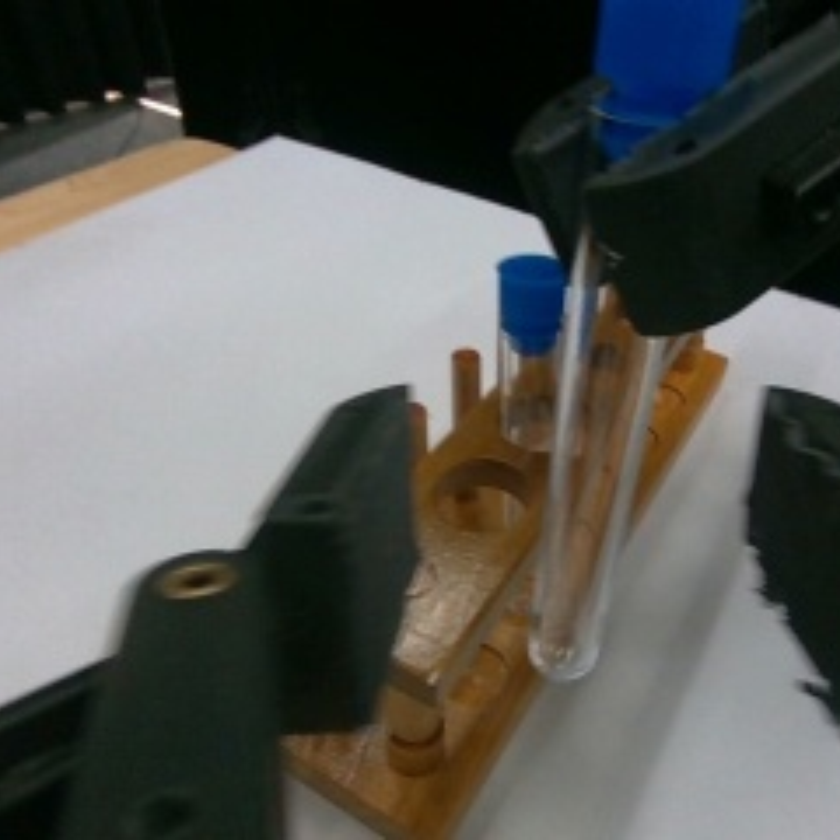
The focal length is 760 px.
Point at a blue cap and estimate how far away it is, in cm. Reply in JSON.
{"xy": [533, 274], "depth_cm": 17.2}
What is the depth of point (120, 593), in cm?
24.5
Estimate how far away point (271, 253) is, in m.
0.418
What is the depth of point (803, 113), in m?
0.088
